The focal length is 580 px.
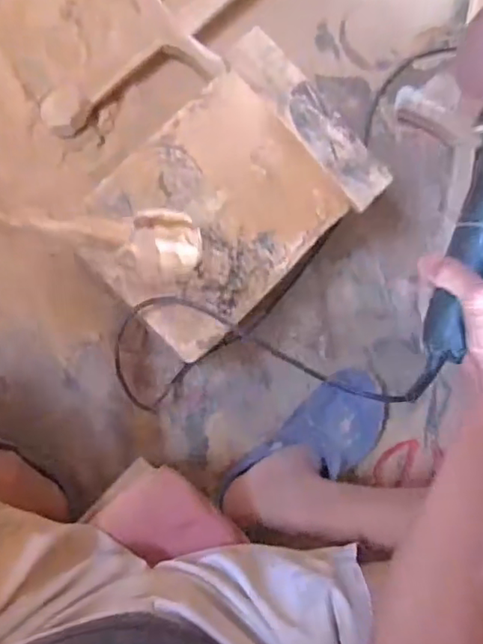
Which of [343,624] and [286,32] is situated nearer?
[343,624]

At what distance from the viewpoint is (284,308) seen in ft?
2.756

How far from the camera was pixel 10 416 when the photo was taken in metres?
0.751

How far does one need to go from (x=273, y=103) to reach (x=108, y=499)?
0.479 metres

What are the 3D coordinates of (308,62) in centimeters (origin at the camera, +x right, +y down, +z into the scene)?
(9.7, -37.7, 88.4)

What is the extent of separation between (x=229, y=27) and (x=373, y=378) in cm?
54.3

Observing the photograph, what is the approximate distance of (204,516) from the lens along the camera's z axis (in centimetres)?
61.1

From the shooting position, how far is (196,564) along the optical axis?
52.0cm

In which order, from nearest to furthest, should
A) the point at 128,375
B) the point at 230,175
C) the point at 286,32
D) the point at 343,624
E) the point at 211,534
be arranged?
the point at 343,624, the point at 211,534, the point at 230,175, the point at 128,375, the point at 286,32

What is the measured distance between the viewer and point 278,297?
835 millimetres

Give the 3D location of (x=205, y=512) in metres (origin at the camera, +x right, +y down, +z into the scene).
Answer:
(-0.040, 0.208, 0.612)

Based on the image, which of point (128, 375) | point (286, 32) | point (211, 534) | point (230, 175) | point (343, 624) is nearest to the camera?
point (343, 624)

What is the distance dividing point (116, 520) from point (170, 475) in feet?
0.244

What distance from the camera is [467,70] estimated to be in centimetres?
51.5

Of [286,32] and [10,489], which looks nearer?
[10,489]

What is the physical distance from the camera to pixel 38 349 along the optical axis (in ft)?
2.542

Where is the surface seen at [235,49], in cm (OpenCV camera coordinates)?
(-0.9, -30.7, 68.3)

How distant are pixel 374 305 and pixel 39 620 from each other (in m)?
0.640

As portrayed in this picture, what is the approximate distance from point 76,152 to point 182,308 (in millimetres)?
310

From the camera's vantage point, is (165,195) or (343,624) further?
(165,195)

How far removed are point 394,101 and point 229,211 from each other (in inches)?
15.41

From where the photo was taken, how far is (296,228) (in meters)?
0.682

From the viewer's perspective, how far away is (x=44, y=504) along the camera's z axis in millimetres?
659
